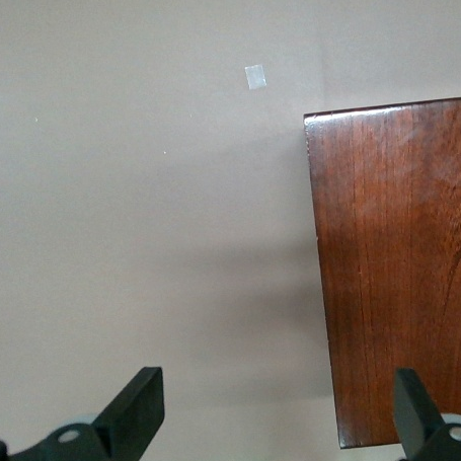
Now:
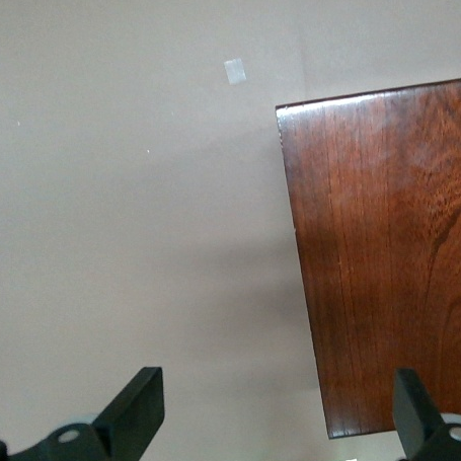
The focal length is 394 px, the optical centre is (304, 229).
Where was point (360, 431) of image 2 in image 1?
[371, 441]
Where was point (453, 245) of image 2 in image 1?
out of view
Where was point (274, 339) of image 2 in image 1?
[282, 346]
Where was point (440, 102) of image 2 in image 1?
out of view
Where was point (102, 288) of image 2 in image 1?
[112, 287]
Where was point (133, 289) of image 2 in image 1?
[143, 290]
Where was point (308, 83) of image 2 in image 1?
[328, 91]
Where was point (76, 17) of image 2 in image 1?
[100, 17]
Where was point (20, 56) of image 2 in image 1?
[43, 53]
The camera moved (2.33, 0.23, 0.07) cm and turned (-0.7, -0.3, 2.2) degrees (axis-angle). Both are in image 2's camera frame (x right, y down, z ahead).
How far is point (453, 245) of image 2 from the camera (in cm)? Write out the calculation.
In image 1: out of view, so can't triangulate
Depth by eye ≈ 37.2 cm
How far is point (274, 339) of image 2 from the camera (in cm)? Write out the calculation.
In image 1: (282, 346)
Lens distortion: small
Without the rotation = (282, 346) rotated by (0.7, 0.3, -2.2) degrees = (289, 341)
Shift in x = 289 - 274 = 15 px
Pixels from centre = 289 - 304 = -15 px
Depth = (focal length · move right - pixels from centre · move ahead) / shift = (394 · 2.33 - (-15) · 0.07) / 15 = (918.02 - (-1.05)) / 15 = 919.07 / 15 = 61.3 cm
